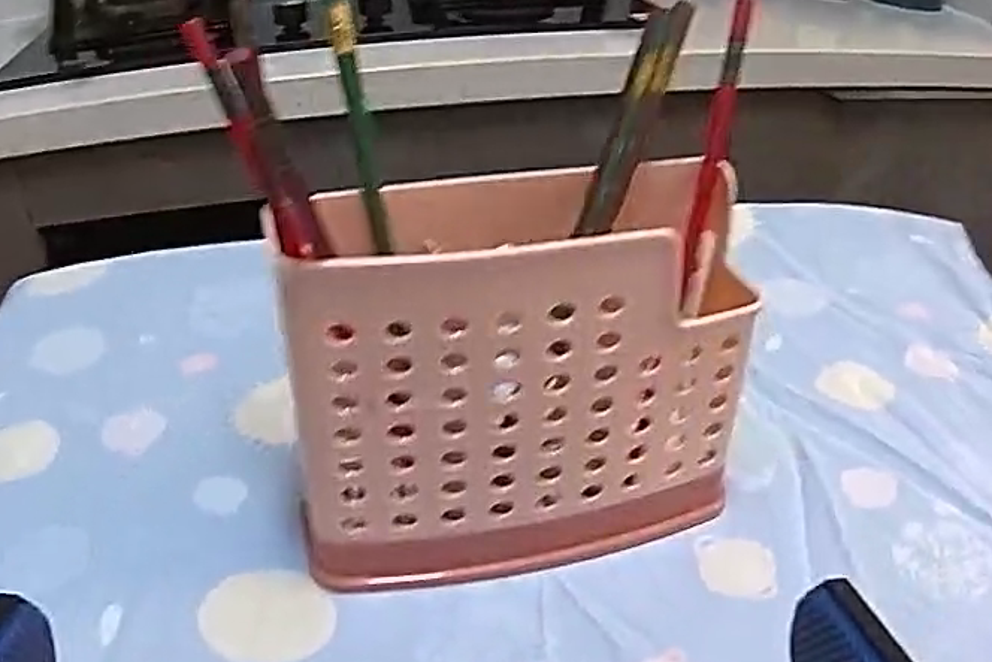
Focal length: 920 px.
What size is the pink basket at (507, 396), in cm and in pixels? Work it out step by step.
True size ≈ 16.0 cm
Opposite edges: (504, 175), (548, 565)
Apparent size = sqrt((548 - 504)^2 + (565 - 175)^2) = 392 px
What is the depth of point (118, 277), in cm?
59.9
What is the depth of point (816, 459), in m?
0.417
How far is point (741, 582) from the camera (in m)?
0.353
